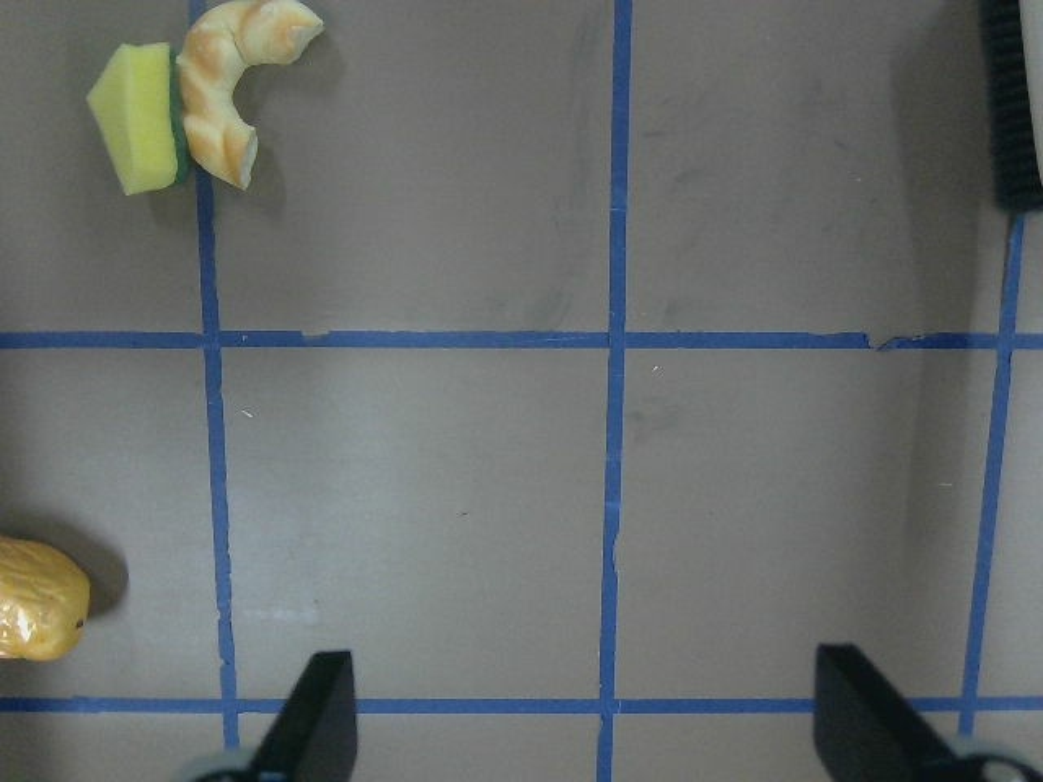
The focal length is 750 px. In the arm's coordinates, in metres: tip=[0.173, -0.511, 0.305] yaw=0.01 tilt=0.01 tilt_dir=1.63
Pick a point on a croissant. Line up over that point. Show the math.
Croissant: at (237, 74)
Spot straight below the gripper: (546, 444)
Offset right in the image ≈ -0.168 m
Offset up in the image ≈ 0.215 m
Image right, in the arm's axes = (cos(yaw), sin(yaw)) = (cos(0.01), sin(0.01)) = (1.000, 0.010)
Image up, in the arm's axes = (-sin(yaw), cos(yaw)) = (-0.010, 1.000)
Move = offset right × image right + offset up × image up = -0.168 × (1.000, 0.010) + 0.215 × (-0.010, 1.000) = (-0.170, 0.213) m
Goal = tip + move = (0.173, -0.511) + (-0.170, 0.213) = (0.003, -0.298) m
Distance to move = √((-0.170)² + 0.213²) = 0.273 m
Lined up before moving (within 0.02 m)? 0.273 ≥ 0.02, so no
